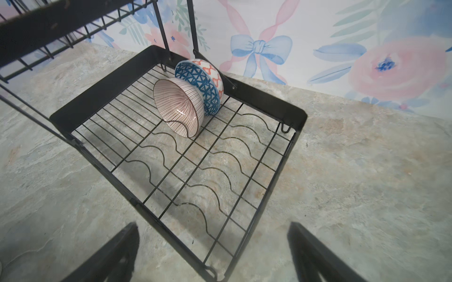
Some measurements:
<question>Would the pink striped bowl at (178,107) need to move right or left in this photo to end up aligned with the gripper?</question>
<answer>right</answer>
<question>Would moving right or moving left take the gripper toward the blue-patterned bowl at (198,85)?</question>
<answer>left</answer>
